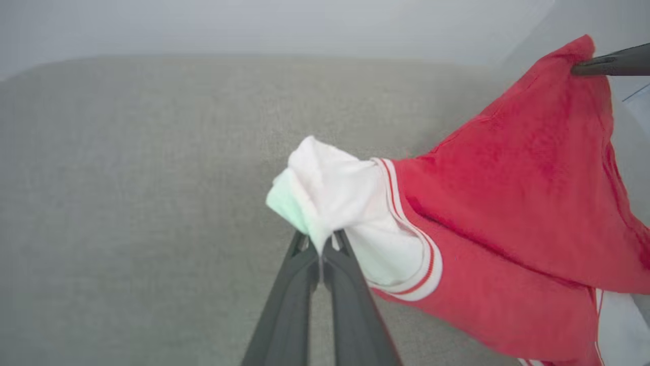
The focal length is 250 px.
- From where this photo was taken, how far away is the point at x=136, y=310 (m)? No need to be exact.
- The z-distance from the camera to the point at x=136, y=310 is 0.19 m.
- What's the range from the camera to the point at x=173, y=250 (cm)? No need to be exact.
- Relative to the camera, the point at x=173, y=250 sits at a depth of 21 cm.
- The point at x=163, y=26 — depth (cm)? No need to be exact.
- The distance between the lens and the point at x=163, y=26 is 39 cm.
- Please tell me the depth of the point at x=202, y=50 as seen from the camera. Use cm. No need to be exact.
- Seen from the camera, the point at x=202, y=50 lies at a depth of 44 cm.
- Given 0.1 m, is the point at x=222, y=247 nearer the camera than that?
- No.
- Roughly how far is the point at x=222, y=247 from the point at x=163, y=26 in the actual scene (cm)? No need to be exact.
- From the point at x=222, y=247 to the point at x=163, y=26 it is 39 cm.
